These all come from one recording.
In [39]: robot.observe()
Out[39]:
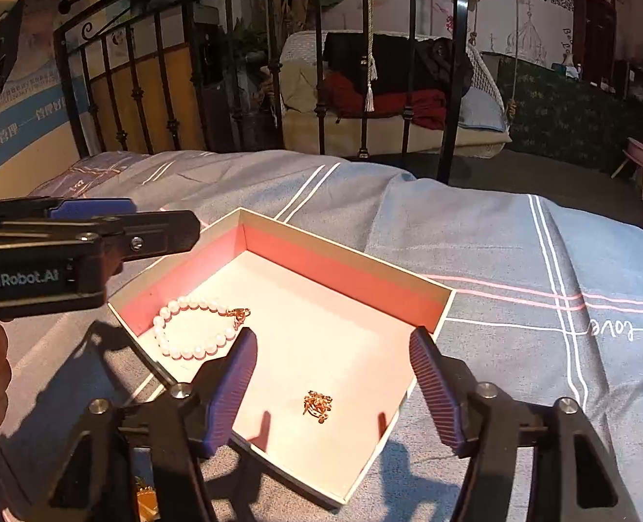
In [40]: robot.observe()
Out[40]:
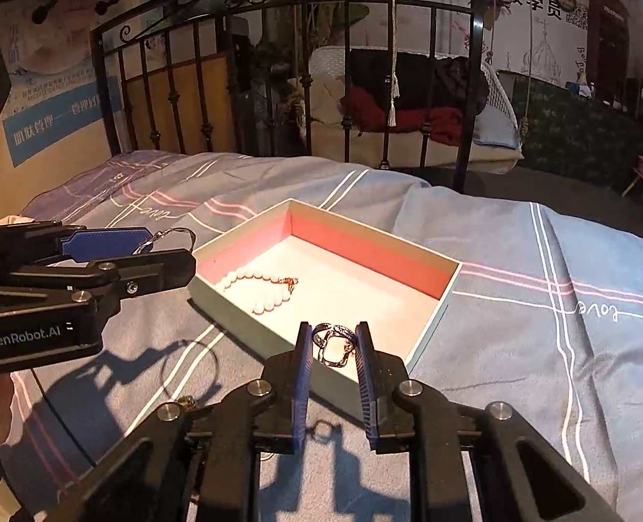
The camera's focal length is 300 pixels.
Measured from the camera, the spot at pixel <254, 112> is 138.6 cm away.
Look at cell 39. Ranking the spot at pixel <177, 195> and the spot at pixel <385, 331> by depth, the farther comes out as the spot at pixel <177, 195>.
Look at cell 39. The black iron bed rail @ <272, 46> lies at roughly 58.5 cm from the camera.
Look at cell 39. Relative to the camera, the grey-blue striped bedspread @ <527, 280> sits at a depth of 24.1 cm.
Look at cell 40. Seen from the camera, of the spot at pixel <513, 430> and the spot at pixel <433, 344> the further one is the spot at pixel <433, 344>.
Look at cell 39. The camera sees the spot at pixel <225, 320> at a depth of 22.5 cm.
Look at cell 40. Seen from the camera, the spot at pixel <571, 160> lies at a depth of 166.1 cm.
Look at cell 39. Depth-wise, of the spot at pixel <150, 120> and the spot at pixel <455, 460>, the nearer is the spot at pixel <455, 460>.
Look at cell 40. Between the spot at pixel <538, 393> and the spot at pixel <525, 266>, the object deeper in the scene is the spot at pixel <525, 266>.
